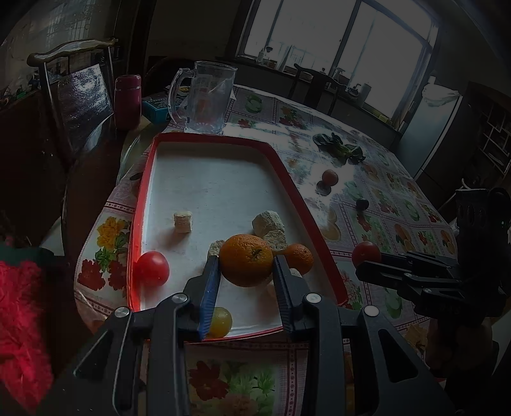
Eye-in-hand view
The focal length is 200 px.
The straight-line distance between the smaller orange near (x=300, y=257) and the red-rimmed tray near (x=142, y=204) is 0.179 m.
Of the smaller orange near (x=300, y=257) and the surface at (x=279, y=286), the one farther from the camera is the smaller orange near (x=300, y=257).
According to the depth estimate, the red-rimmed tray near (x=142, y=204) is 0.198 m from the camera.
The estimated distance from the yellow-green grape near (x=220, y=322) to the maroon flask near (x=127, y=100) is 0.468 m.
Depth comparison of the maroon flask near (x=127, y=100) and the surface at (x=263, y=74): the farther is the surface at (x=263, y=74).
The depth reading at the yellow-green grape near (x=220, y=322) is 0.139 m.
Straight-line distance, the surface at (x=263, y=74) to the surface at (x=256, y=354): 1.768 m.
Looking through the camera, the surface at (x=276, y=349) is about 0.150 m away.
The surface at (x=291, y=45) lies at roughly 1.222 m from the camera.
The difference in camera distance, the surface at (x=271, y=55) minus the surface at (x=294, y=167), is 0.950 m.
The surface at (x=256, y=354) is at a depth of 0.144 m.
